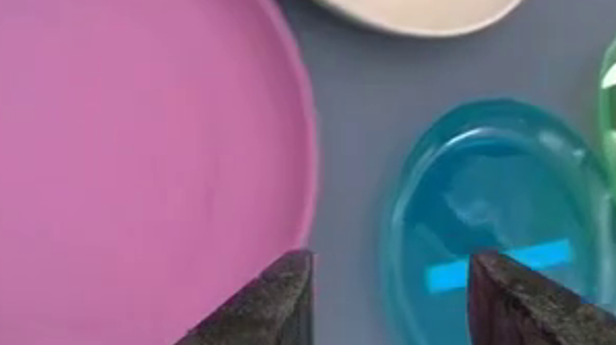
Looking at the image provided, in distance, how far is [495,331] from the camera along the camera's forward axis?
0.09 m

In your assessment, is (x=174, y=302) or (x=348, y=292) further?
(x=348, y=292)

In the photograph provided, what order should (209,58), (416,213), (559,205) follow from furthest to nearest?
1. (559,205)
2. (416,213)
3. (209,58)

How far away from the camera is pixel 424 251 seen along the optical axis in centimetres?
28.7

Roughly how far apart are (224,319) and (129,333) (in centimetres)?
15.2

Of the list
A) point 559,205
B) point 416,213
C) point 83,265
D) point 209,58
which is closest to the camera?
point 83,265

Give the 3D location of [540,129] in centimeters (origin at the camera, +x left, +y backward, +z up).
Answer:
(-11.6, -32.9, 2.2)

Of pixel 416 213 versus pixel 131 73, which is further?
pixel 416 213

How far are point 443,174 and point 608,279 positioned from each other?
0.11 metres

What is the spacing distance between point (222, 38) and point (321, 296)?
0.350ft

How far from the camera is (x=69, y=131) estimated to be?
0.23m

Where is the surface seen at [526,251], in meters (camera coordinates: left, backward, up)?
(-0.103, -0.312, -0.037)

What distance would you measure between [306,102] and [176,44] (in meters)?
0.05

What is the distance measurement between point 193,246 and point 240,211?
0.84 inches

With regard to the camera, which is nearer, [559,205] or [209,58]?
[209,58]

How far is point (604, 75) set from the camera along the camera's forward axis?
1.183 ft

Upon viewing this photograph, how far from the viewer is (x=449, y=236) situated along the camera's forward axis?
294mm

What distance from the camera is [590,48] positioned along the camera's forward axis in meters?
0.37

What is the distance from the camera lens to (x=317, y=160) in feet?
0.81

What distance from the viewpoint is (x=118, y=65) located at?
23.9cm

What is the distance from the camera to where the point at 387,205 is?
11.24 inches

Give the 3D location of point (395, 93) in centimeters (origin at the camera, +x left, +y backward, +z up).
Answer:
(-4.0, -29.9, 3.5)

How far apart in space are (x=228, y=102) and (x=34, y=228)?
0.265ft
